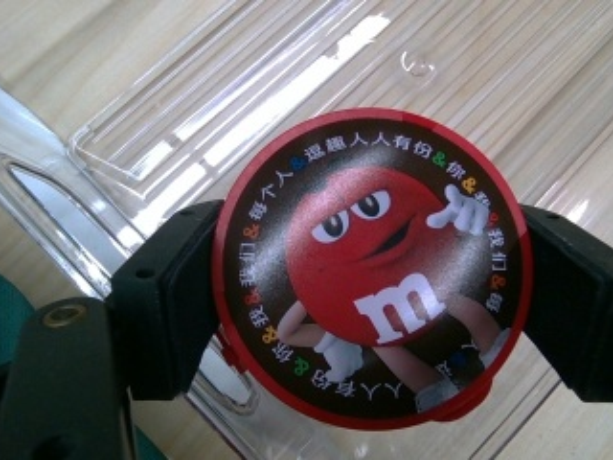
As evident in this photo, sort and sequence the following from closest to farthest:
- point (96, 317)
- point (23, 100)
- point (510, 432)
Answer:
1. point (96, 317)
2. point (510, 432)
3. point (23, 100)

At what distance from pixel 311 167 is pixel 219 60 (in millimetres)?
117

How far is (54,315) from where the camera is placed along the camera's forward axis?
0.232ft

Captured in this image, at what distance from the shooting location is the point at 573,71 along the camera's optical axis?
173 millimetres

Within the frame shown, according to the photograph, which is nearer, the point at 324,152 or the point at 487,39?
the point at 324,152

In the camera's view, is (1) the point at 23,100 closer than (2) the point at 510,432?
No

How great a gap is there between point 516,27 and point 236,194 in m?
0.164

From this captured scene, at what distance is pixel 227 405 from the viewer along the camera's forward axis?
152mm

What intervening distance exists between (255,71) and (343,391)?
140 millimetres

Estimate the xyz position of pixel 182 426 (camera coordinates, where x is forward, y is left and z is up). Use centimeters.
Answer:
(15.1, 4.4, -7.0)

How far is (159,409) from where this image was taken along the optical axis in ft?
0.498

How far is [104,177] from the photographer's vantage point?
166 mm

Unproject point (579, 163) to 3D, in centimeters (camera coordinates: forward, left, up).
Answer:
(16.7, -11.5, 2.8)

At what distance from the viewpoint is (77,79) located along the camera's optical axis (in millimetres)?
173

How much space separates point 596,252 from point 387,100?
0.115 m

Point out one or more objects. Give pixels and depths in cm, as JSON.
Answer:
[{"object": "round red tin", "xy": [370, 261], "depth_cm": 7.6}]

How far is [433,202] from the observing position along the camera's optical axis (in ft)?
0.255

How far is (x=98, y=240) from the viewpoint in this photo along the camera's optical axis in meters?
0.161
